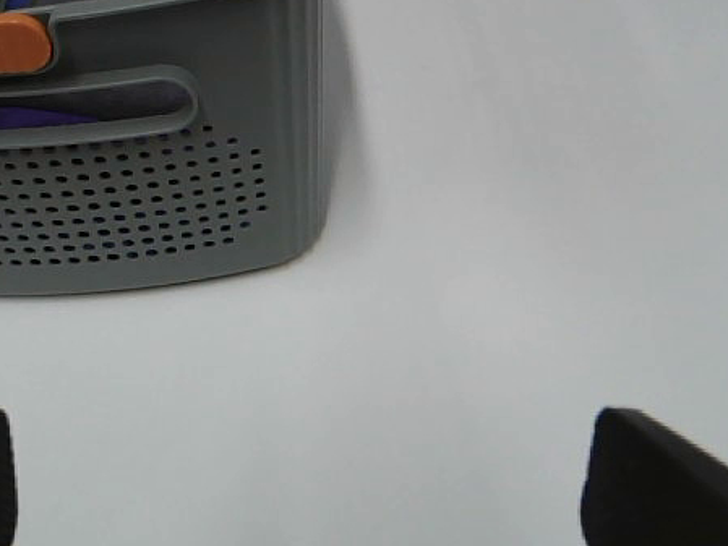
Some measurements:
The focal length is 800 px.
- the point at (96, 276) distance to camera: 41.8 centimetres
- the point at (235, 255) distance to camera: 42.5 centimetres
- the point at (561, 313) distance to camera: 42.8 centimetres
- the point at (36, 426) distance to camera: 38.7 centimetres
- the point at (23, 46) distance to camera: 28.8 centimetres
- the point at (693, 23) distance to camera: 58.0 centimetres
